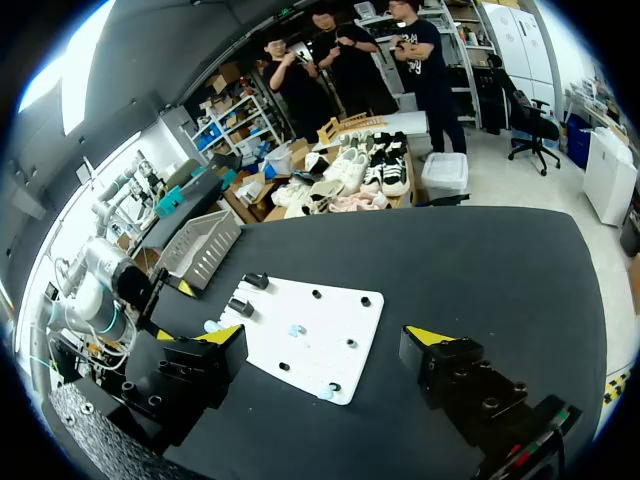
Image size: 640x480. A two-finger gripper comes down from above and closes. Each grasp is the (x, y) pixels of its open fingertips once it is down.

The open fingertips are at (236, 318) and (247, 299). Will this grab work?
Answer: Yes

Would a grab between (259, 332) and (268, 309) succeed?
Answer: No

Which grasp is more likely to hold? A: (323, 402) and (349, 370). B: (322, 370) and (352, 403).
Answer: B

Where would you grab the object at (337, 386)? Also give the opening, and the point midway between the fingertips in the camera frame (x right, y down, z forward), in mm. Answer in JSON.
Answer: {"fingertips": [[317, 381], [357, 391]], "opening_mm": 53, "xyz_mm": [14, 164, 216]}

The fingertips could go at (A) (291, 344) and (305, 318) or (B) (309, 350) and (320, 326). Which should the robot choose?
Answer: A

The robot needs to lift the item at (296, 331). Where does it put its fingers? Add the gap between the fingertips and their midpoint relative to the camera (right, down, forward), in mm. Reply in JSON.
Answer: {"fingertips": [[292, 342], [304, 320]], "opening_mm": 38, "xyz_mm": [-38, 117, 290]}

